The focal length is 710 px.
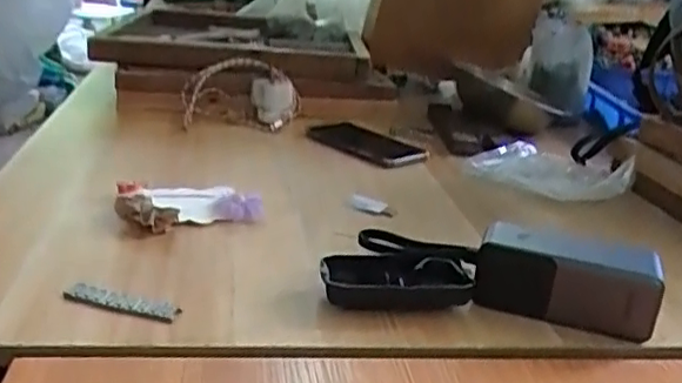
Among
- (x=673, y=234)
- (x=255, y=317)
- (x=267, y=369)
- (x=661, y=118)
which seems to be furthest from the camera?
(x=661, y=118)

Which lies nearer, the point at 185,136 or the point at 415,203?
the point at 415,203

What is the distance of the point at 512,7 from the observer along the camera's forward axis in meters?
1.289

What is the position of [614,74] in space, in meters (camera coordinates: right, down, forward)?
(0.520, -0.222, 1.356)

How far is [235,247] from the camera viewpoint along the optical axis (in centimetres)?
62.3

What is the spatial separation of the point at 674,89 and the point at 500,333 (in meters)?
0.469

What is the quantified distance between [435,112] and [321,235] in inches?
17.56

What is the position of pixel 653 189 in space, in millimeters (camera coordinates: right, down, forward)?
(348, -2, 795)

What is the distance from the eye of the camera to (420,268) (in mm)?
540

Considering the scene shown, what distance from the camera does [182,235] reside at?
1.987 feet

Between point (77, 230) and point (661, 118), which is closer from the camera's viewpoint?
point (77, 230)

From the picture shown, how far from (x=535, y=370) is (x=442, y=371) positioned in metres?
0.065

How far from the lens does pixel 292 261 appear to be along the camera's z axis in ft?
2.010

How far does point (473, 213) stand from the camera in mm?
785

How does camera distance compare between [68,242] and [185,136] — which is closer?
[68,242]

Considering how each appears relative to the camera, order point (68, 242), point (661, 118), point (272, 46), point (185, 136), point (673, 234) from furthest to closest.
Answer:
1. point (272, 46)
2. point (185, 136)
3. point (661, 118)
4. point (673, 234)
5. point (68, 242)

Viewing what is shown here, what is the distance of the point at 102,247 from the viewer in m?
0.592

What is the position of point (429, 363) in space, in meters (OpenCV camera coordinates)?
(0.059, 0.114, 0.472)

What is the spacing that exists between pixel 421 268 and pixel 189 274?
0.592 feet

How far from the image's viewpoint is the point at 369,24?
1.152m

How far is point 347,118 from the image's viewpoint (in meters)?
1.073

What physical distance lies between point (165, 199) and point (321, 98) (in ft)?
1.317

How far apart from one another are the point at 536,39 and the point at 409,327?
0.786 metres
